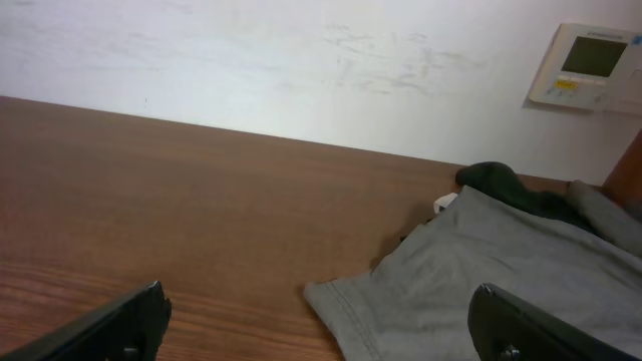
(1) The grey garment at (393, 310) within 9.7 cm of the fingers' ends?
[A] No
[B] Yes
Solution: [A]
